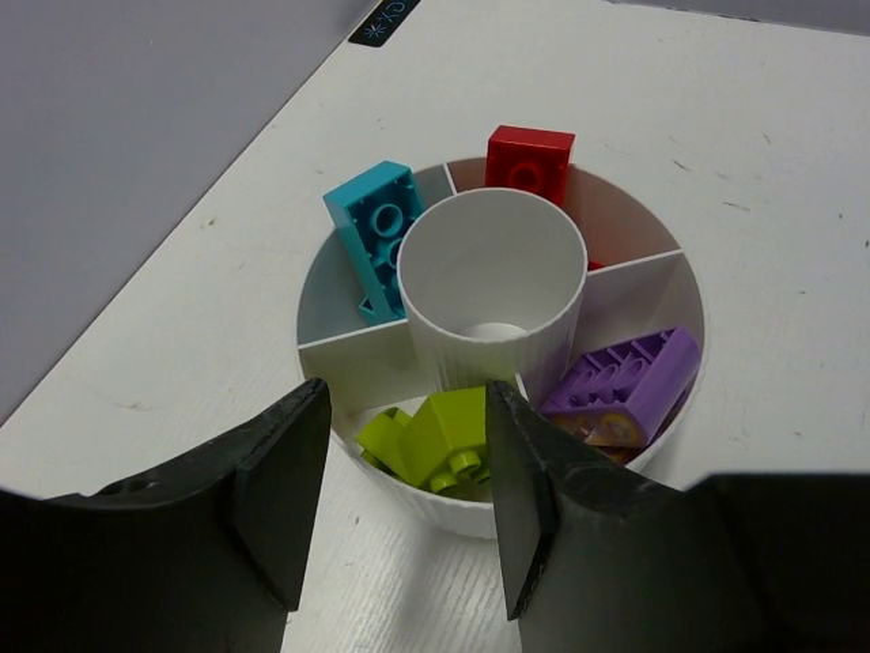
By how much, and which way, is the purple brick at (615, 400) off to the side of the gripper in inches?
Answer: 2.5 right
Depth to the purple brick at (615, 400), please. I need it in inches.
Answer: 6.3
